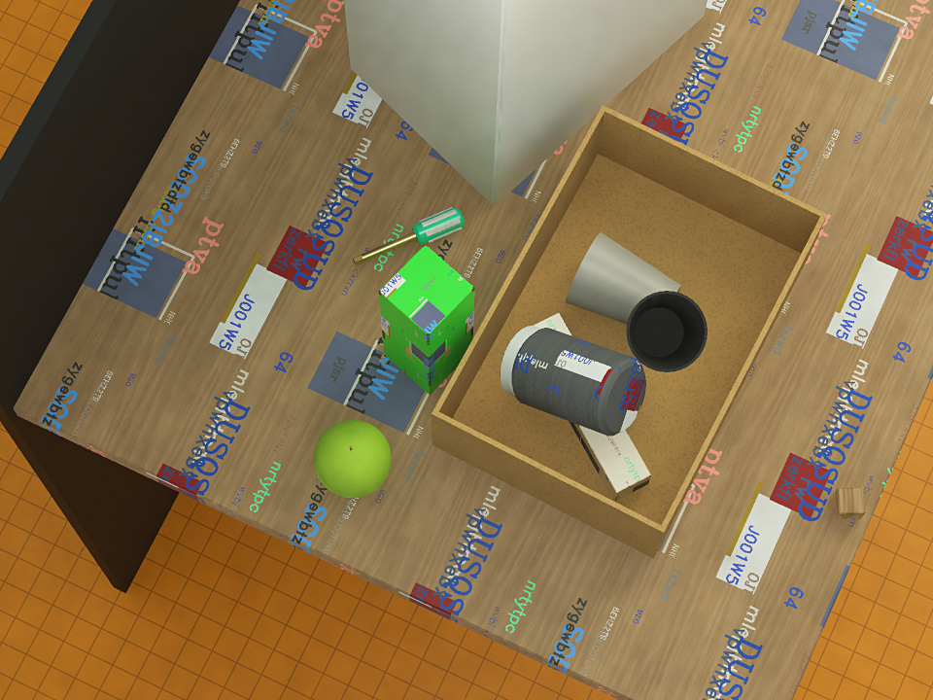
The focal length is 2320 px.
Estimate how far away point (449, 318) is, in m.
2.28
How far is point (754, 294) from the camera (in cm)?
248.9
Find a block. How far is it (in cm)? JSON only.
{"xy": [848, 503], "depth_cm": 239.6}
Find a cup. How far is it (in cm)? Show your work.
Position in the image: (614, 280)
Edge pixels: (604, 315), (641, 259)
Size in pixels = √((641 − 604)² + (315 − 259)²) = 67 px
Physical size ≈ 7.0 cm
Distance = focal length × physical size / size in pixels = 2320 × 7.0 / 67 = 242.4 cm
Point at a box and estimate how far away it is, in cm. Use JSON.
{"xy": [427, 319], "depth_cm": 226.2}
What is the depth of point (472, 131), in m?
2.39
